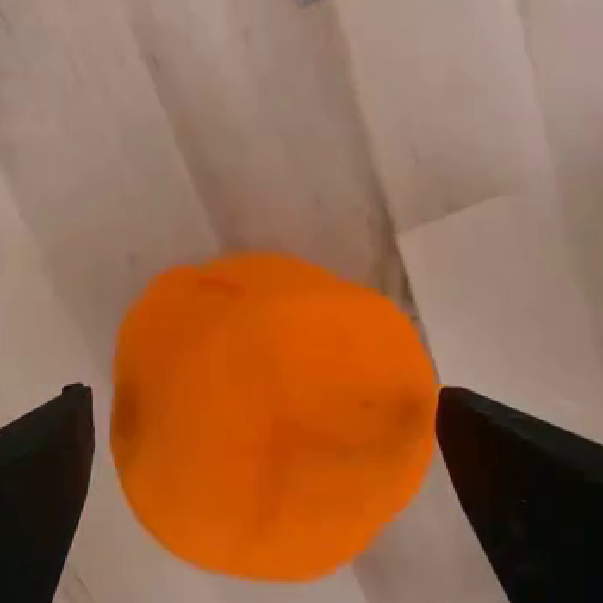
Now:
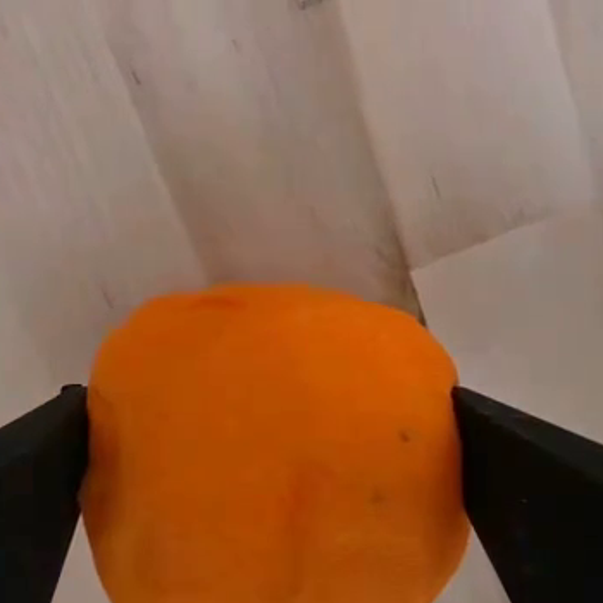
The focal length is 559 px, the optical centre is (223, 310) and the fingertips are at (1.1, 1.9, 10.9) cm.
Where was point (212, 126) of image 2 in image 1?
[224, 107]
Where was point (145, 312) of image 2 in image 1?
[159, 288]
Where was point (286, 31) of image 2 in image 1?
[289, 28]
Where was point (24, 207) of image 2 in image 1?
[58, 180]
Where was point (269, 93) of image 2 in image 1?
[274, 82]
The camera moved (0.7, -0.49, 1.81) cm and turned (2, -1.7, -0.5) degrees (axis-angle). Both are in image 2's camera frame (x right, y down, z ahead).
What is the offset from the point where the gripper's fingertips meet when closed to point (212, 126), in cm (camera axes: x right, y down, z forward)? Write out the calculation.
Same point in image 1: (224, 107)
Lens distortion: small
With the camera's turn undone = (224, 107) rotated by (-2, 1.7, 0.5) degrees = (242, 129)
Parallax in x = 242 - 212 = 30 px
Pixels from centre = 242 - 223 = 19 px
Depth = (focal length × move right - pixels from centre × move ahead) / parallax = (559 × 0.7 - 19 × 1.81) / 30 = (391.3 - 34.39) / 30 = 356.91 / 30 = 11.9 cm
Right of the camera = (x - centre x) × depth / focal length = (212 - 223) × 11.9 / 559 = -0.2 cm
Down from the camera = (y - centre y) × depth / focal length = (126 - 310) × 11.9 / 559 = -3.9 cm
Offset = (right, down, depth) - fingertips = (-0.2, -3.9, 11.9) - (1.1, 1.9, 10.9) = (-1.3, -5.8, 1.0) cm
Would closing now pinch that exact spot? no
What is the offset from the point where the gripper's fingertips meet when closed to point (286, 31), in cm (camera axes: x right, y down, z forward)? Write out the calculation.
Same point in image 1: (289, 28)
Lens distortion: small
With the camera's turn undone = (289, 28) rotated by (-2, 1.7, 0.5) degrees = (307, 52)
Parallax in x = 307 - 286 = 21 px
Pixels from centre = 307 - 223 = 84 px
Depth = (focal length × move right - pixels from centre × move ahead) / parallax = (559 × 0.7 - 84 × 1.81) / 21 = (391.3 - 152.04) / 21 = 239.26 / 21 = 11.4 cm
Right of the camera = (x - centre x) × depth / focal length = (286 - 223) × 11.4 / 559 = 1.3 cm
Down from the camera = (y - centre y) × depth / focal length = (31 - 310) × 11.4 / 559 = -5.7 cm
Offset = (right, down, depth) - fingertips = (1.3, -5.7, 11.4) - (1.1, 1.9, 10.9) = (0.2, -7.6, 0.5) cm
Would closing now pinch that exact spot? no
